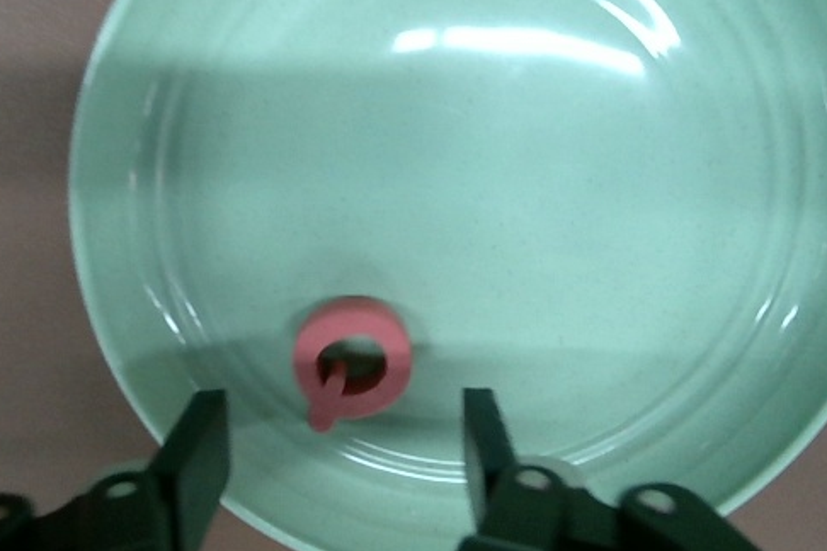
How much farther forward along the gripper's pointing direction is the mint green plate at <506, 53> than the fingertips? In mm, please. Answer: Around 15 millimeters to go.
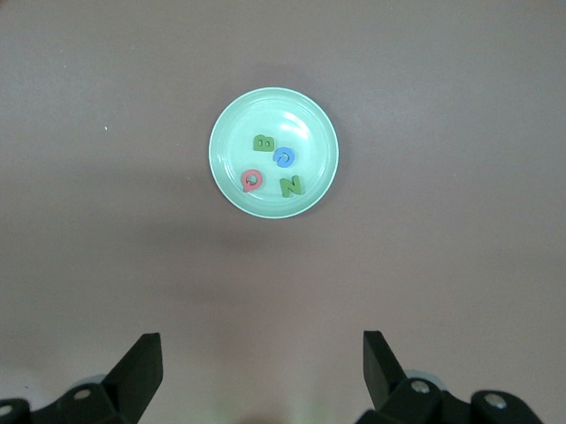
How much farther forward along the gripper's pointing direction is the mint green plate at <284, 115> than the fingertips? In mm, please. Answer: Around 385 millimeters to go.
